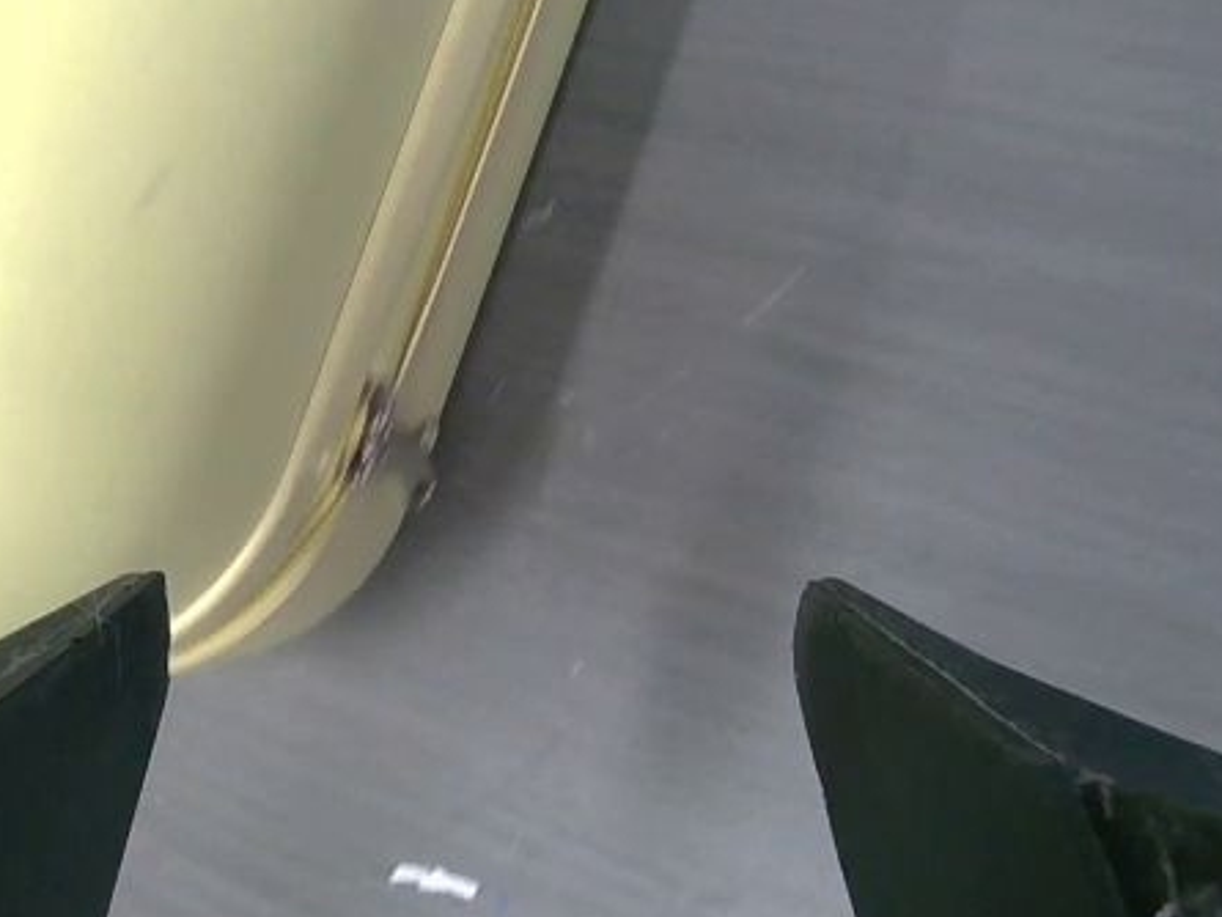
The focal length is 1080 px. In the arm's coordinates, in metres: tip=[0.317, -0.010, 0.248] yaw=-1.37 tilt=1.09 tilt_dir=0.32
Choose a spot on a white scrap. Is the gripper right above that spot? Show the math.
White scrap: at (437, 882)
Spot straight below the gripper: (640, 653)
Offset right in the image ≈ -0.075 m
Offset up in the image ≈ -0.081 m
Image right, in the arm's axes = (cos(yaw), sin(yaw)) = (cos(-1.37), sin(-1.37)) = (0.199, -0.980)
Image up, in the arm's axes = (-sin(yaw), cos(yaw)) = (0.980, 0.199)
Move = offset right × image right + offset up × image up = -0.075 × (0.199, -0.980) + (-0.081) × (0.980, 0.199) = (-0.094, 0.057) m
Target = tip + move = (0.317, -0.010) + (-0.094, 0.057) = (0.223, 0.047) m
Distance to move = √((-0.094)² + 0.057²) = 0.110 m
Lined up (within 0.02 m)? 0.110 ≥ 0.02, so no
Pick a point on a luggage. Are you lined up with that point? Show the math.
Luggage: at (83, 141)
Spot straight below the gripper: (640, 653)
Offset right in the image ≈ -0.091 m
Offset up in the image ≈ 0.098 m
Image right, in the arm's axes = (cos(yaw), sin(yaw)) = (cos(-1.37), sin(-1.37)) = (0.199, -0.980)
Image up, in the arm's axes = (-sin(yaw), cos(yaw)) = (0.980, 0.199)
Move = offset right × image right + offset up × image up = -0.091 × (0.199, -0.980) + 0.098 × (0.980, 0.199) = (0.078, 0.109) m
Target = tip + move = (0.317, -0.010) + (0.078, 0.109) = (0.395, 0.099) m
Distance to move = √(0.078² + 0.109²) = 0.134 m
Lined up (within 0.02 m)? 0.134 ≥ 0.02, so no
